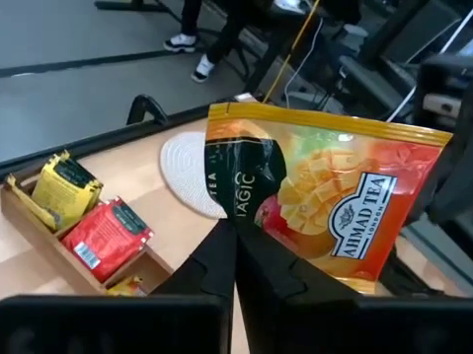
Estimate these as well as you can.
farther from lens, the yellow sachet at (66, 188) or the round pale woven mat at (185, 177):
round pale woven mat
camera-to-orange tea sachet at (330, 196) distance (mm):
109
Euclidean the red sachet at (111, 234)–the yellow sachet at (66, 188) (mm):
75
the wooden box range from camera (mm):
340
